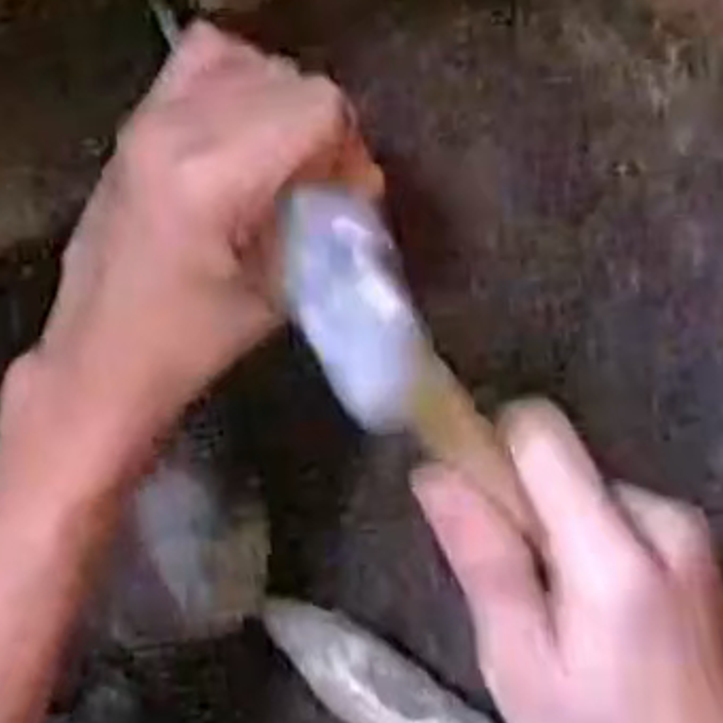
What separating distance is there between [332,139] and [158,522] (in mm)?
243

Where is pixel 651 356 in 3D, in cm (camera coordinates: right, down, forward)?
(11.1, -0.2, 54.3)

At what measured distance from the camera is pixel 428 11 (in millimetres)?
499

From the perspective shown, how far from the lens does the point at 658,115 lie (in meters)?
0.52

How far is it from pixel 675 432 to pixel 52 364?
241 mm

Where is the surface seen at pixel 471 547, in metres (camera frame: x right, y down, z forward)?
(0.029, 0.050, 0.374)

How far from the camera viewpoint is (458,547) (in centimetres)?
37.4

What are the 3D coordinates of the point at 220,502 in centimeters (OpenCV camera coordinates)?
(-6.2, 6.2, 61.0)

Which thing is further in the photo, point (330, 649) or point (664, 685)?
point (330, 649)

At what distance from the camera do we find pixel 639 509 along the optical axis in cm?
38.6

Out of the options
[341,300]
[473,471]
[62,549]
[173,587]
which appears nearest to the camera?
[341,300]

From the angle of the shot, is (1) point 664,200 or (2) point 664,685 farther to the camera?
(1) point 664,200

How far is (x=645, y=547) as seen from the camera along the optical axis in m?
0.37

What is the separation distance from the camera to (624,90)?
1.706 ft

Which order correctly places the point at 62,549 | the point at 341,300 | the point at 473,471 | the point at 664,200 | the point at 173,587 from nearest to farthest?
1. the point at 341,300
2. the point at 473,471
3. the point at 62,549
4. the point at 664,200
5. the point at 173,587

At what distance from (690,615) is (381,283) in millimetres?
133

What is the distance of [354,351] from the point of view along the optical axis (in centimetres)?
31.8

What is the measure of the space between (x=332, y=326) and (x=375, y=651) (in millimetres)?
254

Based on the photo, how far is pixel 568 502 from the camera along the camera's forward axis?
1.220 feet

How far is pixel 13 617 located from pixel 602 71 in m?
0.28

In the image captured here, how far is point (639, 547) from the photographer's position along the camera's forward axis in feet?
1.22

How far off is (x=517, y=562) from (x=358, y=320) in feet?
0.31
